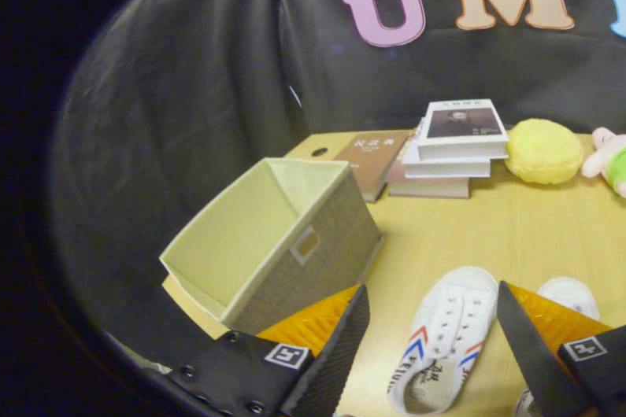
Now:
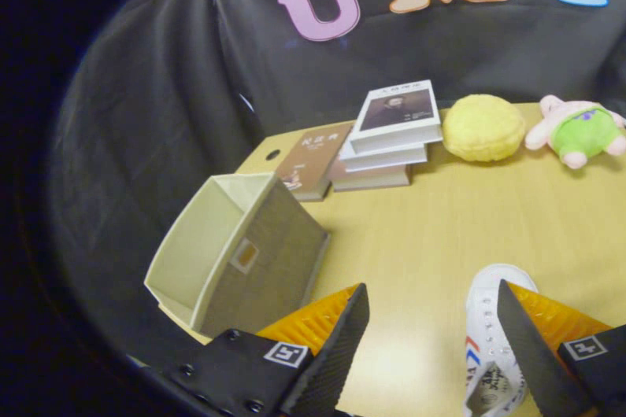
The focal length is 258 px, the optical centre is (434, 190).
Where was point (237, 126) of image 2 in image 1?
[284, 118]
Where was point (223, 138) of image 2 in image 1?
[268, 128]
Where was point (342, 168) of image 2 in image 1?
[402, 173]
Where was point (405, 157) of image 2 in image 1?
[469, 170]
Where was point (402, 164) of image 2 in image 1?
[465, 176]
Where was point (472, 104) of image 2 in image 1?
[535, 126]
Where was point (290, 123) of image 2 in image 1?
[340, 125]
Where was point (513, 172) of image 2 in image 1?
[567, 197]
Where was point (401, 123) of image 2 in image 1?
[469, 136]
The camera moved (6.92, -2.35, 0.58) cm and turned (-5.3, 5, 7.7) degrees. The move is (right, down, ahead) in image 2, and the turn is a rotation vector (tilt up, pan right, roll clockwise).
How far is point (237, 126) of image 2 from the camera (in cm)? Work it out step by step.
In image 1: (284, 118)
Lens distortion: too large to triangulate
Depth ≈ 84.2 cm
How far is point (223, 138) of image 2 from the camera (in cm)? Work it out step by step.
In image 1: (268, 128)
Lens distortion: too large to triangulate
Depth ≈ 79.1 cm
